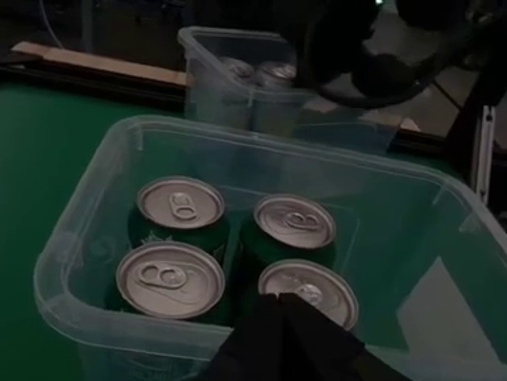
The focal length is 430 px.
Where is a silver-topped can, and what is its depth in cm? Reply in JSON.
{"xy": [293, 276], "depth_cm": 23.4}
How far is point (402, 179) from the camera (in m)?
0.31
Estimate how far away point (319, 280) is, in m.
0.24
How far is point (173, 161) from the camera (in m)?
0.30
